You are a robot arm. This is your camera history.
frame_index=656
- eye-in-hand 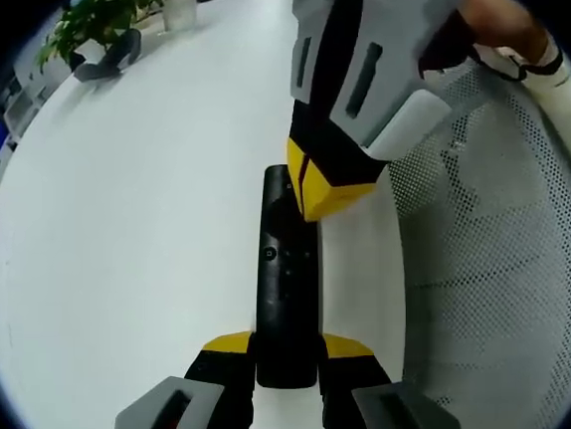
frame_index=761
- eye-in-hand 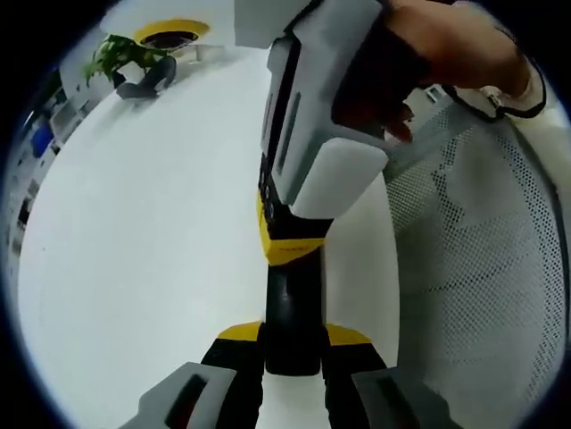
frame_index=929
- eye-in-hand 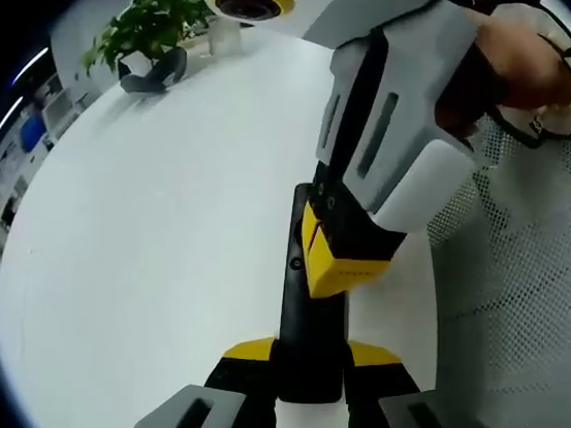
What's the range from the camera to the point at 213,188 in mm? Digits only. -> 193
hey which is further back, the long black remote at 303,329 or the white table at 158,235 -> white table
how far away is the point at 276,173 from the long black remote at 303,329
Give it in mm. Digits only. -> 134
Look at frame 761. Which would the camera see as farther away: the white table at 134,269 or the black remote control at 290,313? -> white table
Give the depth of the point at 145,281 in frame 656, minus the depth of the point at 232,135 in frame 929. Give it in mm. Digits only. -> -110
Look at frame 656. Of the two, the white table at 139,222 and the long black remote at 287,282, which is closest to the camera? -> long black remote
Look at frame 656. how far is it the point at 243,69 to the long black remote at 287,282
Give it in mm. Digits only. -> 273
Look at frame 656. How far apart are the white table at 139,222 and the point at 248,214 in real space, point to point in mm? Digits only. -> 95
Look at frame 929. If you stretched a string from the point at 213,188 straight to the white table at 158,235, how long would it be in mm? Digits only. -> 66
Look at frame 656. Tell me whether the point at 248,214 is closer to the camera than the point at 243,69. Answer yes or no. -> yes
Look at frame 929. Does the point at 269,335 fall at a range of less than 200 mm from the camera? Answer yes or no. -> yes
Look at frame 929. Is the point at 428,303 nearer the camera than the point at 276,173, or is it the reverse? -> point at 428,303
